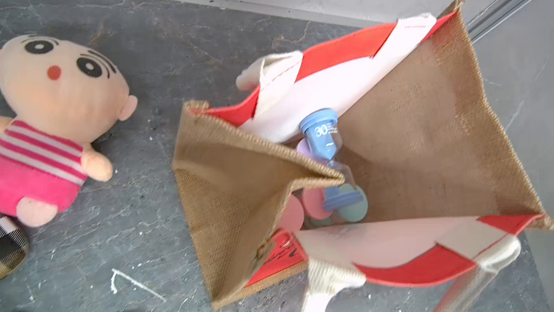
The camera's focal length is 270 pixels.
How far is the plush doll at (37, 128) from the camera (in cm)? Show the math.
True size ≈ 17.0 cm
Edges: (7, 214), (68, 41)
Size in pixels = √((68 - 7)² + (214 - 41)²) = 183 px
Distance = focal length · true size / size in pixels = 270 · 17.0 / 183 = 25.1 cm
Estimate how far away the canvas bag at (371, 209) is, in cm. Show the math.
True size ≈ 32.6 cm
Edges: (202, 273), (515, 155)
Size in pixels = √((515 - 202)² + (273 - 155)²) = 335 px
Distance = focal length · true size / size in pixels = 270 · 32.6 / 335 = 26.3 cm
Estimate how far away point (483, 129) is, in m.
0.221
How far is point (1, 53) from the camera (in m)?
0.260
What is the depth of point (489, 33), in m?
0.633
